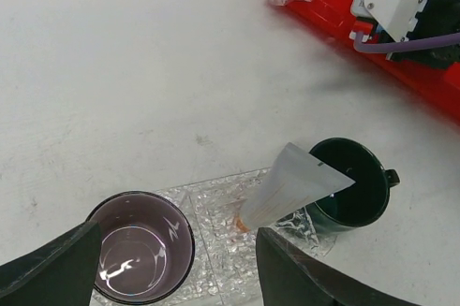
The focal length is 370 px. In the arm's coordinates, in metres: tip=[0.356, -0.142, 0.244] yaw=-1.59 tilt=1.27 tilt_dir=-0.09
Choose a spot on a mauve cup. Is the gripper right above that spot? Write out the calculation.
Mauve cup: pixel (148, 242)
Where the gripper would land: (138, 290)
Error right in the image ~ 0.007 m
Error up in the image ~ 0.045 m
Image right, in the arm's axes = (cos(yaw), sin(yaw)) = (cos(-1.59), sin(-1.59)) = (-0.019, -1.000)
Image up, in the arm's axes = (-sin(yaw), cos(yaw)) = (1.000, -0.019)
Move = error right * image right + error up * image up = 0.007 * (-0.019, -1.000) + 0.045 * (1.000, -0.019) = (0.045, -0.008) m
Goal = tip + move = (0.356, -0.142) + (0.045, -0.008) = (0.401, -0.150) m
Length of the move = sqrt(0.045**2 + (-0.008)**2) = 0.046 m
Lined up (within 0.02 m)? 0.046 >= 0.02, so no
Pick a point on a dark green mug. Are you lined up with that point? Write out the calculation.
Dark green mug: pixel (356, 206)
Where the gripper would land: (138, 290)
Error right in the image ~ 0.217 m
Error up in the image ~ 0.087 m
Image right, in the arm's axes = (cos(yaw), sin(yaw)) = (cos(-1.59), sin(-1.59)) = (-0.019, -1.000)
Image up, in the arm's axes = (-sin(yaw), cos(yaw)) = (1.000, -0.019)
Move = error right * image right + error up * image up = 0.217 * (-0.019, -1.000) + 0.087 * (1.000, -0.019) = (0.083, -0.219) m
Goal = tip + move = (0.356, -0.142) + (0.083, -0.219) = (0.439, -0.361) m
Length of the move = sqrt(0.083**2 + (-0.219)**2) = 0.234 m
Lined up (within 0.02 m)? 0.234 >= 0.02, so no
